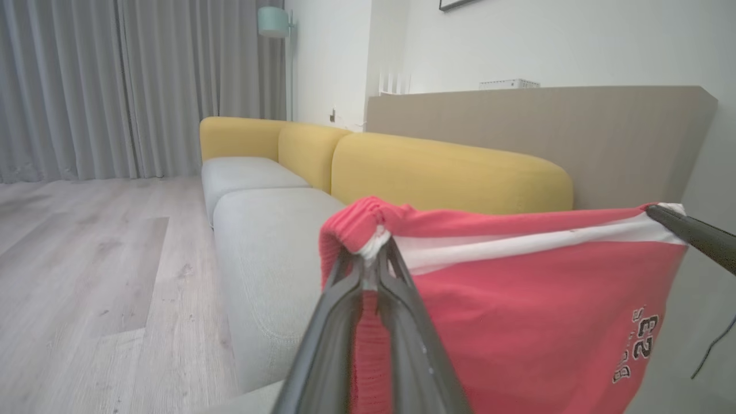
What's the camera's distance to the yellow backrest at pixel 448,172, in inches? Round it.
35
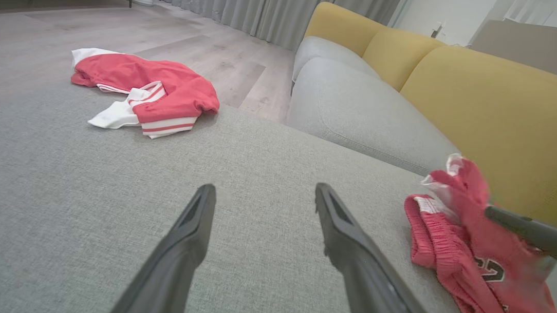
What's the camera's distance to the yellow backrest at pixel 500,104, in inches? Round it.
34
